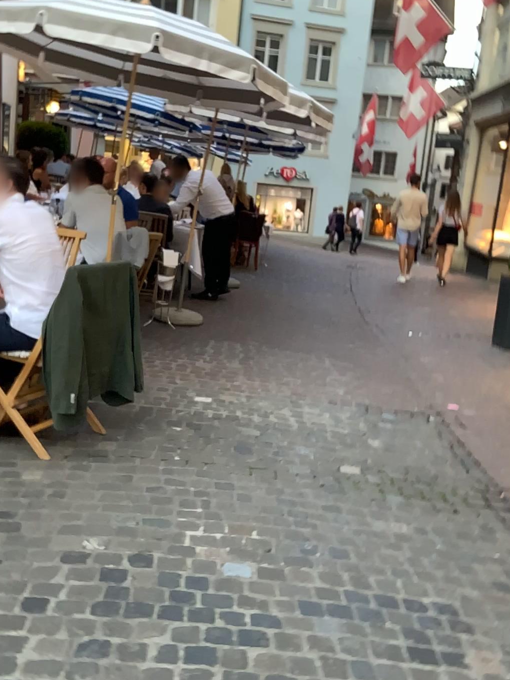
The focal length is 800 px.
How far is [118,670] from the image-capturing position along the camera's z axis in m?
2.20

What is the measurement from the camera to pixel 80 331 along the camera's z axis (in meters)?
3.69

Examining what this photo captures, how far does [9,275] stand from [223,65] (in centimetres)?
172

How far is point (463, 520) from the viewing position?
3591 millimetres

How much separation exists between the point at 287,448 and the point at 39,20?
2.66 meters

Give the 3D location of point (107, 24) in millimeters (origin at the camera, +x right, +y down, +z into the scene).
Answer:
(-785, -1674, 4184)

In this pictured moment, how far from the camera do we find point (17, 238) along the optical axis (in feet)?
12.2

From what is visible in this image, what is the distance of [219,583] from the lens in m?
2.71

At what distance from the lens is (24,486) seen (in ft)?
10.8

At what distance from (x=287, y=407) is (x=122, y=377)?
3.98ft

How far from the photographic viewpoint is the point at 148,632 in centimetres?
239

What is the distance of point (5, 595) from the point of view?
250cm

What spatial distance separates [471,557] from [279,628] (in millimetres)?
1058

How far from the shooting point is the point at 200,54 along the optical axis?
4342 millimetres

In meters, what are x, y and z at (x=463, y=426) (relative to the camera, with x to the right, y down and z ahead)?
(1.30, 0.53, 5.00)

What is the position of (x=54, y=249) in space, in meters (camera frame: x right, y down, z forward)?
(-0.96, -0.43, 3.85)

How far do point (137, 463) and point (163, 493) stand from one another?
336mm
